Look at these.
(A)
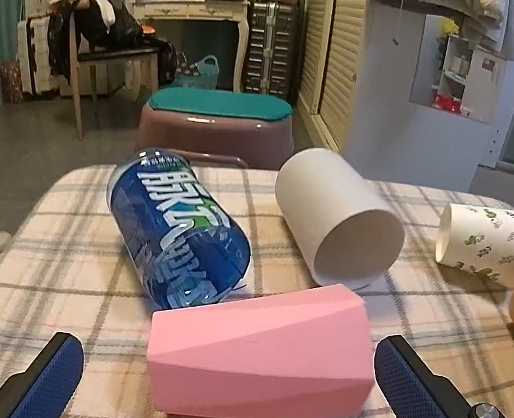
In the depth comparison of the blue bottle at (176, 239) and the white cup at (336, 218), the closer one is the blue bottle.
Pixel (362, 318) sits 14.2 cm from the camera.
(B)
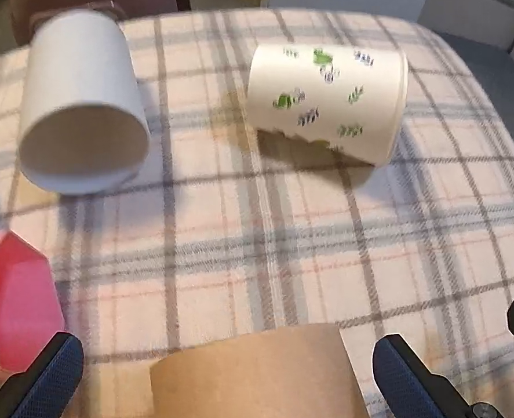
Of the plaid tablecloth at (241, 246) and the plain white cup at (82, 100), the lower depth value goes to the plain white cup.
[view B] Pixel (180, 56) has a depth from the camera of 24.9 cm.
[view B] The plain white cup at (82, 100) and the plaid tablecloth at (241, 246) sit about 10.6 cm from each other.
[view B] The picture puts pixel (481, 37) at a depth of 123.0 cm.
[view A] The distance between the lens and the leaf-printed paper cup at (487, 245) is 24.2 cm.
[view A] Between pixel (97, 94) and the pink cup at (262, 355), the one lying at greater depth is pixel (97, 94).
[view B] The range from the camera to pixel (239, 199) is 19.6 cm.
